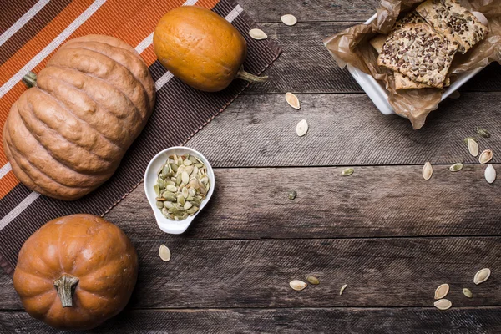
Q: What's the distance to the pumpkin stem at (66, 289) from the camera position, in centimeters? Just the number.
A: 76.7
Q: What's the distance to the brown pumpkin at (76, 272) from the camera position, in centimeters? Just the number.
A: 78.4
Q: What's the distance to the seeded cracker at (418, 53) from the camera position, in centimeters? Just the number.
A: 80.2
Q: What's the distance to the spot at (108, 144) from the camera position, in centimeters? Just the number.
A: 81.4
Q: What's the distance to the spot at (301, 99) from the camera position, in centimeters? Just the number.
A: 87.4
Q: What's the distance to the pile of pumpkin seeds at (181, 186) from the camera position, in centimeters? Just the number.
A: 83.5
